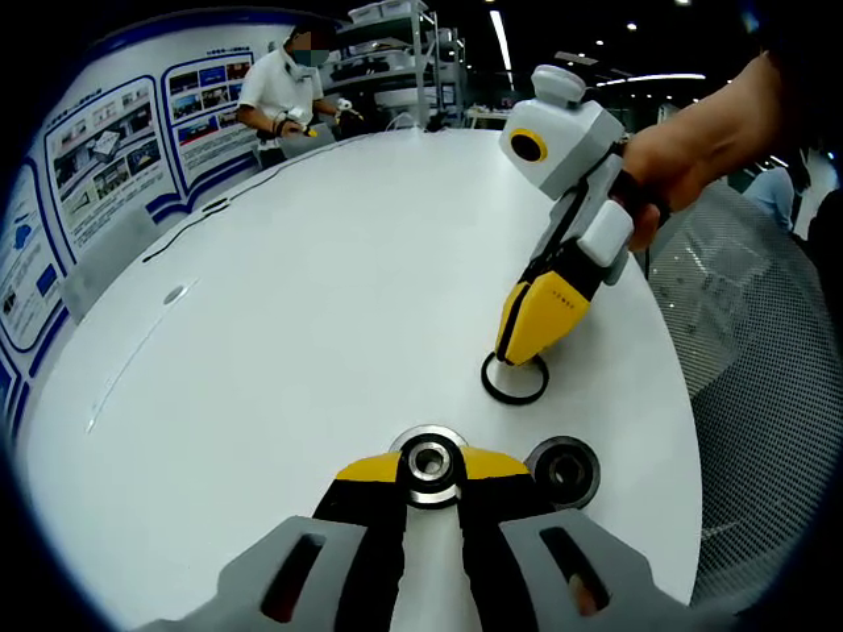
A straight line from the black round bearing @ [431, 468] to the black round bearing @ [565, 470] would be 6.6 centimetres long.
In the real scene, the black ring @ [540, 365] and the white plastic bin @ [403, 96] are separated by 314.5 centimetres, point to point.
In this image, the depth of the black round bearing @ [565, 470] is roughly 10.9 centimetres.
